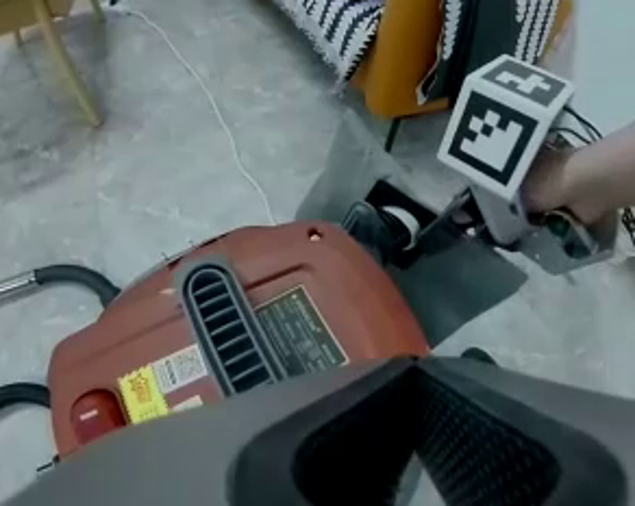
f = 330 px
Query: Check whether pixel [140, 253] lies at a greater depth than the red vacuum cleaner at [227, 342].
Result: yes
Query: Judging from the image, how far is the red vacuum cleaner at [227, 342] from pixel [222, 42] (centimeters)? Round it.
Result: about 138 cm
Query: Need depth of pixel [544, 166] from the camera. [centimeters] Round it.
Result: about 19 cm
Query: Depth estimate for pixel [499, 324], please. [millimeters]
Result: about 674 mm
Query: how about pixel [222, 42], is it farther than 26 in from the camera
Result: yes
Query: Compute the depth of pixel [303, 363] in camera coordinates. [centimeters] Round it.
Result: about 20 cm
